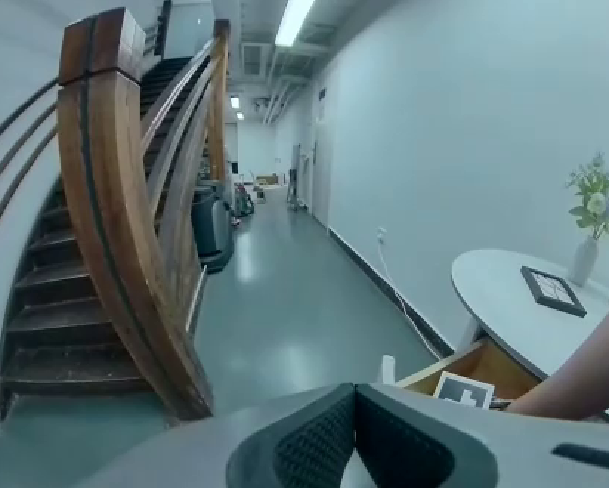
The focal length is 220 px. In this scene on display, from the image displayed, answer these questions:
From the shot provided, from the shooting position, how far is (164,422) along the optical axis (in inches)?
26.92

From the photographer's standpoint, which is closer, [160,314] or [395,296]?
[160,314]

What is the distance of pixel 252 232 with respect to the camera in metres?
2.785

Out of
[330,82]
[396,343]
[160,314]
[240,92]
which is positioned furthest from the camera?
[240,92]

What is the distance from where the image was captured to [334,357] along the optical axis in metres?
1.039

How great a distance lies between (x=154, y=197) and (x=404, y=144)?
1.309 metres

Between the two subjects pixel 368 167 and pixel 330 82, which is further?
pixel 330 82

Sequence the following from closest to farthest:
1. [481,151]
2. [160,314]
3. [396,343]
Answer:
[160,314] < [481,151] < [396,343]

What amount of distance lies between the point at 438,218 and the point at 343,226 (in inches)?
51.42

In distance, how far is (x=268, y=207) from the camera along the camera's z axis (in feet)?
13.124

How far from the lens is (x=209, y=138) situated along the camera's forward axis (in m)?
2.145

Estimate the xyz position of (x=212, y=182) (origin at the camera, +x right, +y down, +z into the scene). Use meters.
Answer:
(-0.756, -0.505, 1.817)

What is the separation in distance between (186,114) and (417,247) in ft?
4.742

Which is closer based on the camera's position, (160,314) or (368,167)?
(160,314)

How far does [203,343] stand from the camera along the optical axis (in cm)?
113.5

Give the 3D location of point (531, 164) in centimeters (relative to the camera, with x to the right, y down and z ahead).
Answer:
(76.1, -31.5, 52.4)

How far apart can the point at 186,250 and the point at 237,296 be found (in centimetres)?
45.9

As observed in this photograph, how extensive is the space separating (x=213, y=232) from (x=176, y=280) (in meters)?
0.743

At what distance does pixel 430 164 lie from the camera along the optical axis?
1037 millimetres

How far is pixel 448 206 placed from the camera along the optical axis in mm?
933

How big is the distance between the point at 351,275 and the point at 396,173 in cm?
88.8

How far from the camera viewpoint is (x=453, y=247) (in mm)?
912

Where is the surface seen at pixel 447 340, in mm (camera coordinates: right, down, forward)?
(730, 496, 930)
